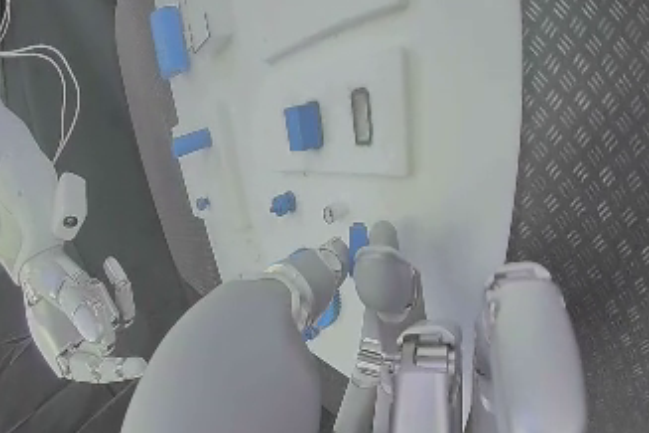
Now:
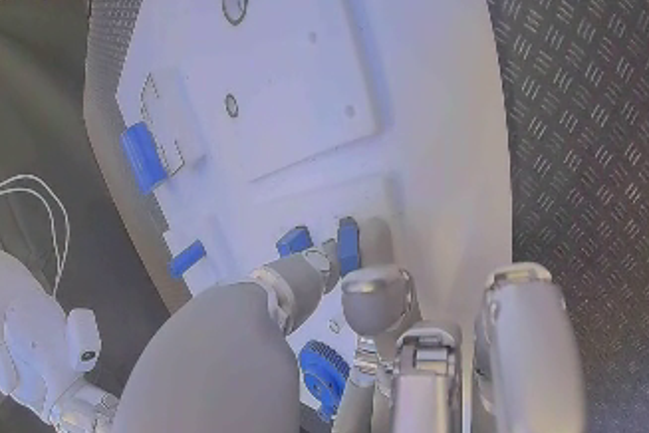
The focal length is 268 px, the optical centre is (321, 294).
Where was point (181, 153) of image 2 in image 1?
[209, 28]
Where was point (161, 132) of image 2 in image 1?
[192, 10]
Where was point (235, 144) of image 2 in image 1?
[263, 18]
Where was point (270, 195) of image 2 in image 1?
[287, 73]
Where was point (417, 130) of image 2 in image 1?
[440, 10]
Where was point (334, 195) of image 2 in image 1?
[350, 66]
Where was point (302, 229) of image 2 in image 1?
[313, 105]
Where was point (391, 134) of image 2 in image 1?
[415, 12]
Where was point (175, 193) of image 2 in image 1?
[191, 80]
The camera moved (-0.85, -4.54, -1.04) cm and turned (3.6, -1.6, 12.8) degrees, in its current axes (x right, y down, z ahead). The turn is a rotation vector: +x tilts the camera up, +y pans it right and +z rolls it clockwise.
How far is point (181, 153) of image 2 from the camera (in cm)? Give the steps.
In image 1: (209, 28)
Lens distortion: too large to triangulate
Depth: about 17.9 cm
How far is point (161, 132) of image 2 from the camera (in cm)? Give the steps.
In image 1: (192, 10)
Lens distortion: too large to triangulate
Depth: about 18.7 cm
